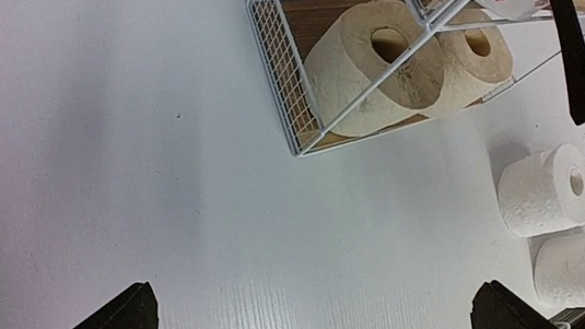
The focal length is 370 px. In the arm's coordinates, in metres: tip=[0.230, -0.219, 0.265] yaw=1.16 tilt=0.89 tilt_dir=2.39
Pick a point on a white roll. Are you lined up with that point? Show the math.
White roll: at (547, 190)
Where the gripper would land if lowered straight down: (209, 271)
Gap right in the picture ≈ 0.371 m
Gap up in the picture ≈ 0.078 m
Picture right, in the arm's axes = (cos(yaw), sin(yaw)) = (cos(1.16), sin(1.16)) = (0.399, 0.917)
Picture up, in the arm's axes = (-sin(yaw), cos(yaw)) = (-0.917, 0.399)
Move = gap right * picture right + gap up * picture up = 0.371 * (0.399, 0.917) + 0.078 * (-0.917, 0.399) = (0.077, 0.371) m
New position = tip + move = (0.230, -0.219) + (0.077, 0.371) = (0.307, 0.152) m
Length of the move = sqrt(0.077^2 + 0.371^2) = 0.379 m
Lined up (within 0.02 m)? 0.379 >= 0.02, so no
